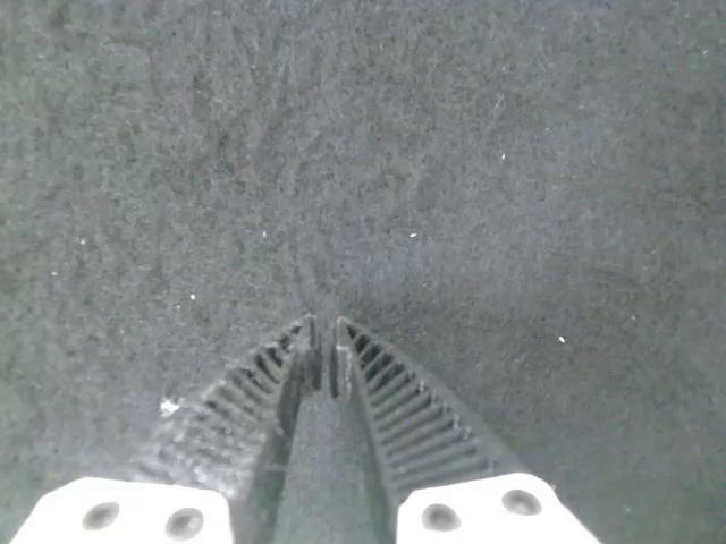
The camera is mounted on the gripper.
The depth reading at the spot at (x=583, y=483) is 12.8 centimeters.
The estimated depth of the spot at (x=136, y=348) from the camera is 13.3 centimeters.
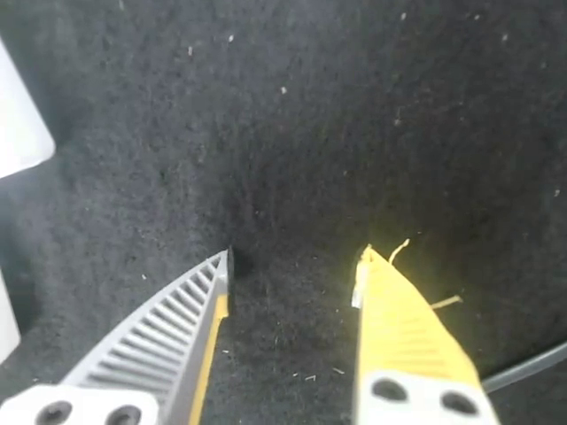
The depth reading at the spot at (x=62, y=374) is 13.0 centimeters.
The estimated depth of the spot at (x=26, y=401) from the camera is 6.9 centimeters.
